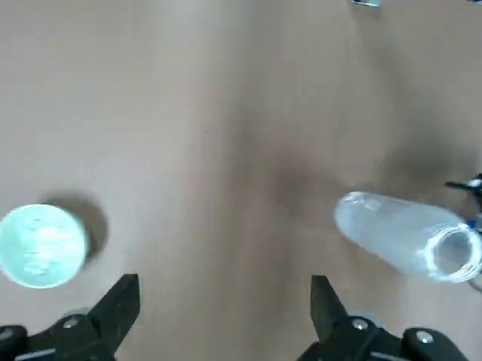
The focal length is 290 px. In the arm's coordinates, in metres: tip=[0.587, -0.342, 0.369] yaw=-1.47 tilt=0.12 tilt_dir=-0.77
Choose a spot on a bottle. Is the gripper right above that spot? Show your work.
Bottle: at (420, 238)
Going straight down, the gripper lands at: (222, 202)
Error right in the picture ≈ 0.203 m
Error up in the picture ≈ -0.012 m
Picture right, in the arm's axes = (cos(yaw), sin(yaw)) = (cos(-1.47), sin(-1.47)) = (0.101, -0.995)
Picture up, in the arm's axes = (-sin(yaw), cos(yaw)) = (0.995, 0.101)
Move = error right × picture right + error up × picture up = 0.203 × (0.101, -0.995) + (-0.012) × (0.995, 0.101) = (0.009, -0.203) m
New position = tip + move = (0.587, -0.342) + (0.009, -0.203) = (0.596, -0.545) m
Length of the move = √(0.009² + (-0.203)²) = 0.203 m
Lined up (within 0.02 m)? 0.203 ≥ 0.02, so no
